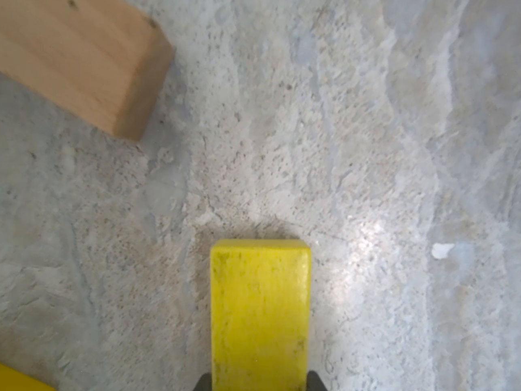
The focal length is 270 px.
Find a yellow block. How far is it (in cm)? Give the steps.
Position in the image: (260, 270)
Opposite edges: (211, 349), (307, 349)
Span in pixels = 307 − 211 = 96 px
Actual span ≈ 2.8 cm
Depth = focal length × actual span / span in pixels = 270 × 2.8 / 96 = 7.9 cm
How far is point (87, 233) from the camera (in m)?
0.09
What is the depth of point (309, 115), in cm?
8.2
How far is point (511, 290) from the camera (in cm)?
9.4
